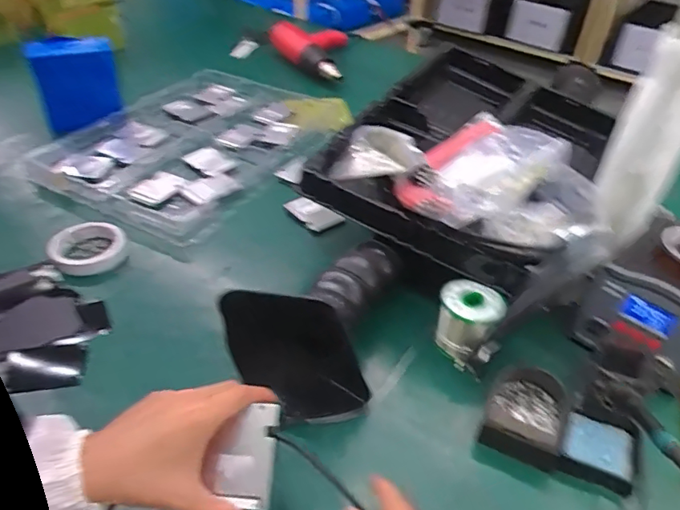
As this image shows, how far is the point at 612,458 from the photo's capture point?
51.2 cm

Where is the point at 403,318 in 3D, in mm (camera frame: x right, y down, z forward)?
(76, 76, 635)

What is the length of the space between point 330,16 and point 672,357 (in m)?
1.468

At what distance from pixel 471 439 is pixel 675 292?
272 millimetres

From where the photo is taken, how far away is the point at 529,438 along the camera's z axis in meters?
0.519

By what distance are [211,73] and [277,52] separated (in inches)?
8.57

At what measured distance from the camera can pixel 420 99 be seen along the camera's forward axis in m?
0.876

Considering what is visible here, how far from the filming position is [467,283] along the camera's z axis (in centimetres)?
61.3

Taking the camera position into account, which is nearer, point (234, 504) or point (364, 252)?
point (234, 504)

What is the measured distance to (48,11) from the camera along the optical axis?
125.4 centimetres

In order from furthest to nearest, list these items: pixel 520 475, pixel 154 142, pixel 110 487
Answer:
1. pixel 154 142
2. pixel 520 475
3. pixel 110 487

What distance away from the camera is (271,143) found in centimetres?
96.8

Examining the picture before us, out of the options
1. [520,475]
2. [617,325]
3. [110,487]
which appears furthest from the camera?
[617,325]

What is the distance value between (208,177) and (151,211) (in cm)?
12.2

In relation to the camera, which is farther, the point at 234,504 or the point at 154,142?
the point at 154,142

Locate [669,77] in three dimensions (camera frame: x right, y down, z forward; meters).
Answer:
(0.324, -0.174, 0.525)

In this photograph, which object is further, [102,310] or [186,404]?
[102,310]

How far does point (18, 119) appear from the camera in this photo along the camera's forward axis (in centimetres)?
97.6

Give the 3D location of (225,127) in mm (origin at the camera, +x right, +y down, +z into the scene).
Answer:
(-220, -246, 1030)

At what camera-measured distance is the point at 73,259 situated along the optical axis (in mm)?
712

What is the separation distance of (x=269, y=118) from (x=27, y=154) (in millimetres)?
422

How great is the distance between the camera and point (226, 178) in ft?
2.891

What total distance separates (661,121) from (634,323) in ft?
0.722
